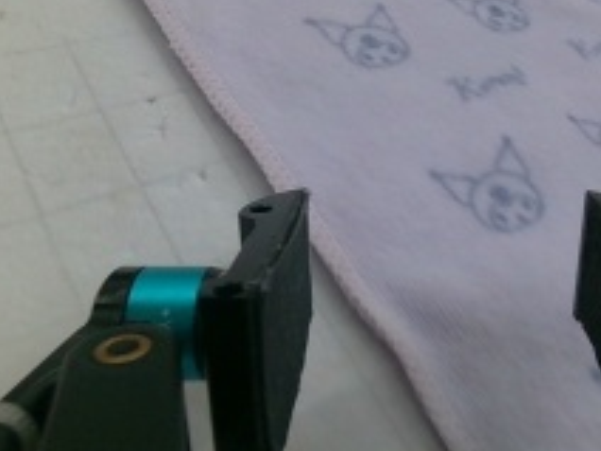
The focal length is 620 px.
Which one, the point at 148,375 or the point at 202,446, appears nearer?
the point at 148,375

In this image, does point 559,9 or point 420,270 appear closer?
point 420,270

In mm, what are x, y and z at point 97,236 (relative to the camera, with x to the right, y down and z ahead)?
(-39, 2, 128)

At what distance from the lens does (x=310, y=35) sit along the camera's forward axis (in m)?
0.176

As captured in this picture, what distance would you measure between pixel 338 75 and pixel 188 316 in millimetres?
108

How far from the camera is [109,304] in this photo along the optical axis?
7.9 cm

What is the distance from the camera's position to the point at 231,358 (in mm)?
72

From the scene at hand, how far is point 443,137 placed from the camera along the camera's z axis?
161 mm

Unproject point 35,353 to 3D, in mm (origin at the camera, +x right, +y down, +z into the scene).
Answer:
(-45, 22, 114)

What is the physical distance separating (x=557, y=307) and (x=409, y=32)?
9.7 cm

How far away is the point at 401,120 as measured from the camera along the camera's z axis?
6.38 inches

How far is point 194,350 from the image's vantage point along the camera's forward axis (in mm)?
76

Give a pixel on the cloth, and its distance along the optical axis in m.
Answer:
[579,41], 0.200 m

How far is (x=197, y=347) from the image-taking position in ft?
0.250

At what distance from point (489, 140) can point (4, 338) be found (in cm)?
12.1

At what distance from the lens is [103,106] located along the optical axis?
5.85 inches

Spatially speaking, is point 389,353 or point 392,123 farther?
point 392,123

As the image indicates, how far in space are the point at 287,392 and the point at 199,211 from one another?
0.062 meters
